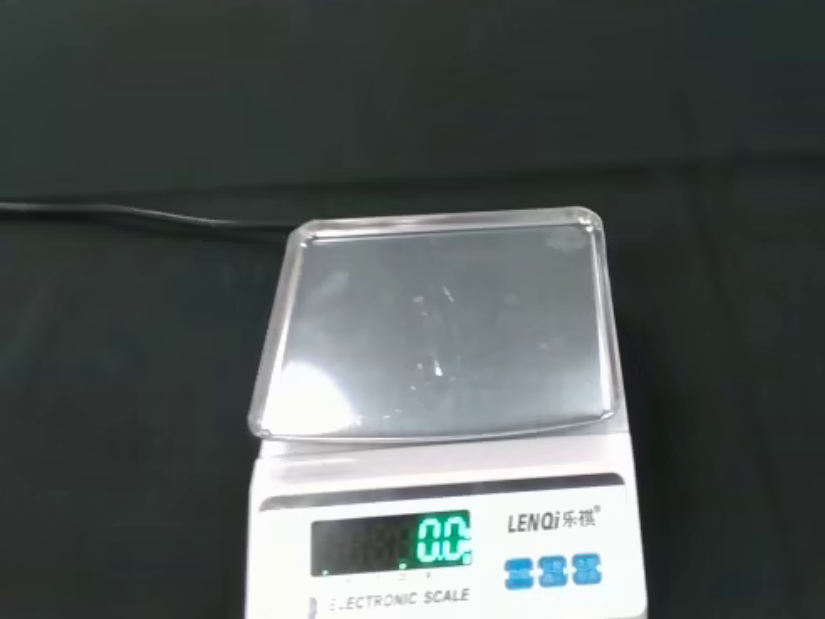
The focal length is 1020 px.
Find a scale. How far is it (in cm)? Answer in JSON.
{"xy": [445, 483], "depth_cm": 50.2}
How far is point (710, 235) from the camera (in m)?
0.695
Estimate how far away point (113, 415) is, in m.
0.600
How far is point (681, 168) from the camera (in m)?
0.748
